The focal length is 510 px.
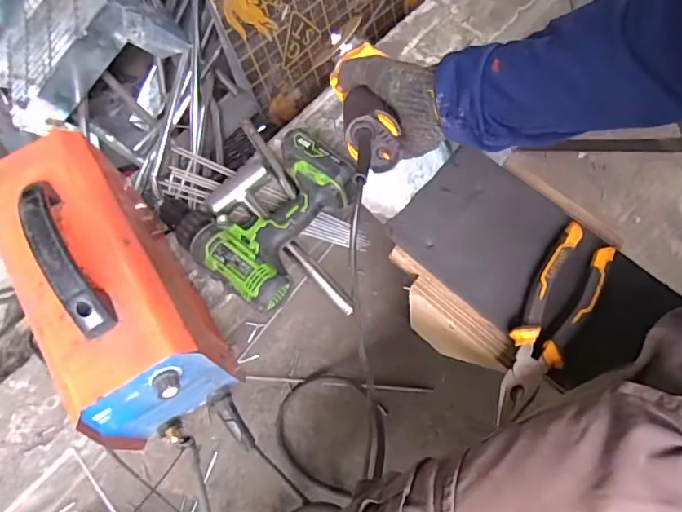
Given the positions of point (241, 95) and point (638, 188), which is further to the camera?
point (241, 95)

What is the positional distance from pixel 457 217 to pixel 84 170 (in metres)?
0.415

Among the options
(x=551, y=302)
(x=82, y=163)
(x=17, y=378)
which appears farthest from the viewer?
(x=17, y=378)

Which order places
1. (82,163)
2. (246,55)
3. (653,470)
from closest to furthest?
(653,470)
(82,163)
(246,55)

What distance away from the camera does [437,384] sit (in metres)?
0.756

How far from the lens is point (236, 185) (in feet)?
2.419

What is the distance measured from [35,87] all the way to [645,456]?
3.893ft

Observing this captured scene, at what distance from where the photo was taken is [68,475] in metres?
0.689

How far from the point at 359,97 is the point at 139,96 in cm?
96.8

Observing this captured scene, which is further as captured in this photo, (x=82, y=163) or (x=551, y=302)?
(x=82, y=163)

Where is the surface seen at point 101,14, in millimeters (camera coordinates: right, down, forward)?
(-408, -412, 868)

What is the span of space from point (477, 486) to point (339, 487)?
1.302 feet

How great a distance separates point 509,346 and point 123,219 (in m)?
0.425

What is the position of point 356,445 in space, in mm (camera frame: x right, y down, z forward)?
(21, 270, 724)

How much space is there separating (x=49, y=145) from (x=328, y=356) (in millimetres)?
465

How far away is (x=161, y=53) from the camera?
0.990 meters

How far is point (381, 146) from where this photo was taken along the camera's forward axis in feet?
1.620

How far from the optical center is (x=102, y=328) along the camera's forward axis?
0.490 meters

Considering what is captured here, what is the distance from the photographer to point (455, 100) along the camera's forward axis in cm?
44.8

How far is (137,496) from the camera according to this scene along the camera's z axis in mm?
724

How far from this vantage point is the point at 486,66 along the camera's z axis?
42.4 centimetres

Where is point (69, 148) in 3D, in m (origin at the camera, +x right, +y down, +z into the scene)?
(-0.306, -0.121, 0.575)

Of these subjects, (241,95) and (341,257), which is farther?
(241,95)
